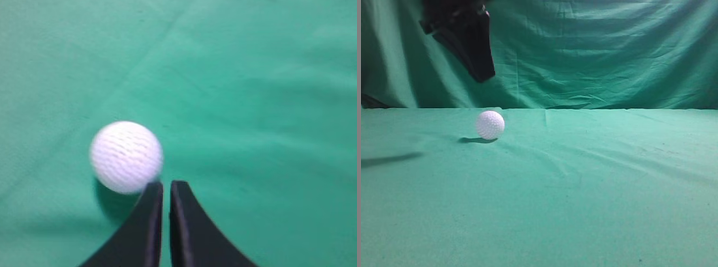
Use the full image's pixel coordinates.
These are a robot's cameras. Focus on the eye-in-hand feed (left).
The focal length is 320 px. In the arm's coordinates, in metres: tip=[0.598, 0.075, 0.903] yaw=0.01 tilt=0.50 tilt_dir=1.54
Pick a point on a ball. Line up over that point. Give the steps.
Ball: pixel (127, 156)
Where the gripper would land: (163, 188)
Gap right in the image: about -0.020 m
Gap up in the image: about 0.020 m
Image right, in the arm's axes = (cos(yaw), sin(yaw)) = (cos(0.01), sin(0.01)) = (1.000, 0.010)
Image up, in the arm's axes = (-sin(yaw), cos(yaw)) = (-0.010, 1.000)
Move = gap right * image right + gap up * image up = -0.020 * (1.000, 0.010) + 0.020 * (-0.010, 1.000) = (-0.020, 0.020) m
Goal = tip + move = (0.598, 0.075) + (-0.020, 0.020) = (0.578, 0.095) m
Distance to move = sqrt((-0.020)^2 + 0.020^2) = 0.028 m
Lined up before moving (within 0.02 m)? 0.028 >= 0.02, so no
